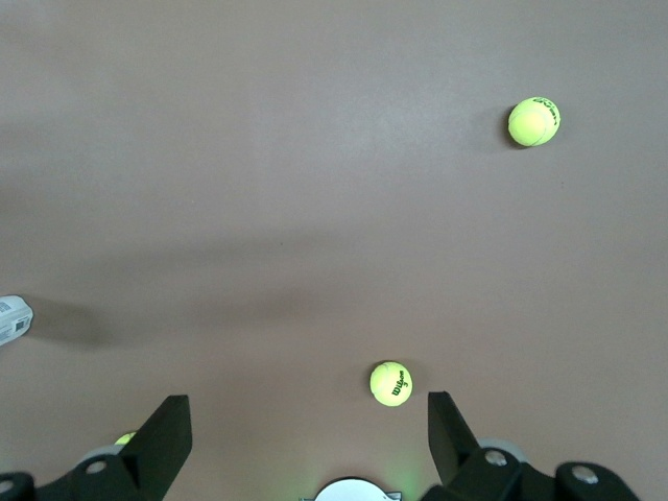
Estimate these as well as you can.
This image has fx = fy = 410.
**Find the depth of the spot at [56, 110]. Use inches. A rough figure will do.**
24 inches.

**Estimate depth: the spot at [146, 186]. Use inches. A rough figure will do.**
25 inches.

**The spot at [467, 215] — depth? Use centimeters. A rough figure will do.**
63 centimeters.

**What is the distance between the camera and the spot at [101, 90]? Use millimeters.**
602 millimeters.

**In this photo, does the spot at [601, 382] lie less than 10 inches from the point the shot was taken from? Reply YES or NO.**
NO.

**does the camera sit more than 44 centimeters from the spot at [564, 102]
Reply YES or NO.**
YES.

